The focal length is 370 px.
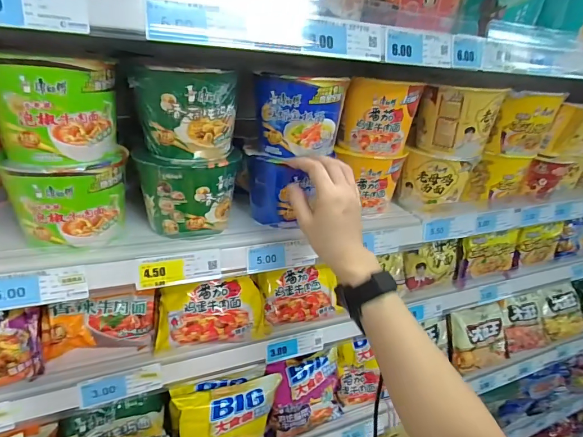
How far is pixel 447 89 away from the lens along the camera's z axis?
55.2 cm

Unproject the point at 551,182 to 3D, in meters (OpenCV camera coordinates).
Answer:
(0.531, -0.073, 0.745)

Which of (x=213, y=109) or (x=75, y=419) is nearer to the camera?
(x=213, y=109)

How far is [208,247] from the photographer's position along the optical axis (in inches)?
18.56

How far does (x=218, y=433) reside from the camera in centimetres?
56.7

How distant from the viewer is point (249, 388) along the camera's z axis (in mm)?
586

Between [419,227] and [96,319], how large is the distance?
0.50 metres

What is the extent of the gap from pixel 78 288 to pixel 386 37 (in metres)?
0.45

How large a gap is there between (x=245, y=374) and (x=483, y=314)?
21.60 inches

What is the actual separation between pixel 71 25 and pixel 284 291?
0.43 m

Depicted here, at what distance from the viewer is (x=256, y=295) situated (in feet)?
1.90

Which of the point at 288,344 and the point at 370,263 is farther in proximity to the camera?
the point at 288,344

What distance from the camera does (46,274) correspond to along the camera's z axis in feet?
1.34

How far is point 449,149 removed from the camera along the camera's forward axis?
58.6cm

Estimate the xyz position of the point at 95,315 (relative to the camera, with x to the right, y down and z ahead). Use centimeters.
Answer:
(-27.0, 13.4, 52.0)

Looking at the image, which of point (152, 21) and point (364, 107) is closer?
point (152, 21)

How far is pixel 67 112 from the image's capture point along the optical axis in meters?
0.37

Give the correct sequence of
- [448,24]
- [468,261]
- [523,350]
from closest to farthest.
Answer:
[448,24], [468,261], [523,350]

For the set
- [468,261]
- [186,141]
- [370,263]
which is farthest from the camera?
[468,261]

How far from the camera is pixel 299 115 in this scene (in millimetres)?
458

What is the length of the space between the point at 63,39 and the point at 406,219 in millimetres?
587

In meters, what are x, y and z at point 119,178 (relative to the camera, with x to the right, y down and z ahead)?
(-0.202, -0.047, 0.441)

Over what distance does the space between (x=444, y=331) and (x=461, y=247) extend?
0.21m
